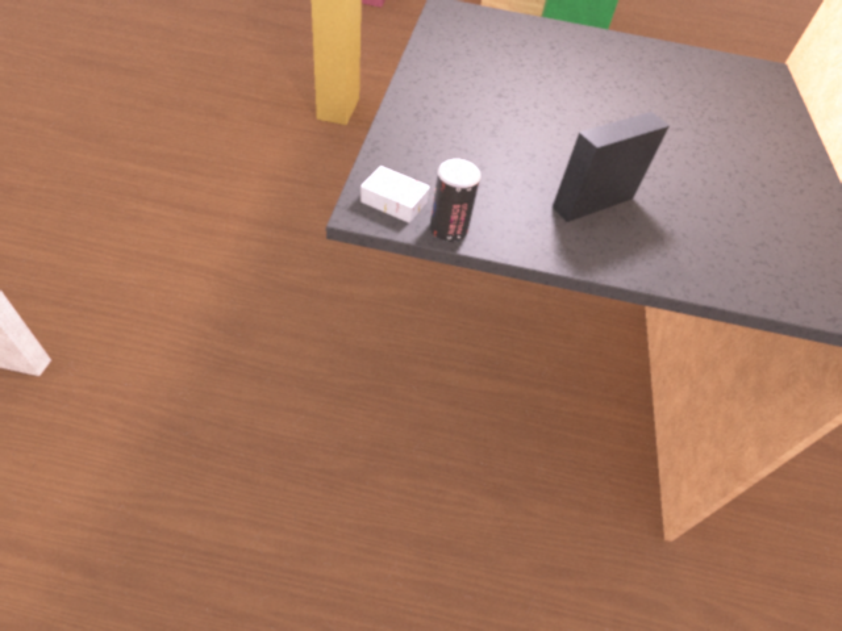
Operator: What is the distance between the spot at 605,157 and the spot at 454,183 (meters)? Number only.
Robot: 0.264
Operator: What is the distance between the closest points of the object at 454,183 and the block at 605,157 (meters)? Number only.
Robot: 0.175
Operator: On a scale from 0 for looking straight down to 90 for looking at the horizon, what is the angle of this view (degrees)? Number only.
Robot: 39
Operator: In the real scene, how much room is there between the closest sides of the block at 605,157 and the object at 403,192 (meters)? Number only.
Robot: 0.228
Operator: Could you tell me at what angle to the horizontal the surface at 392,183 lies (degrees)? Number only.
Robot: 0
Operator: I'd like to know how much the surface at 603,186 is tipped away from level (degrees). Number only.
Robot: 90
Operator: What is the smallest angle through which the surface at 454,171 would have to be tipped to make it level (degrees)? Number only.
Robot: 0
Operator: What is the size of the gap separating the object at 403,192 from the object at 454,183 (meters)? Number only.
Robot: 0.030
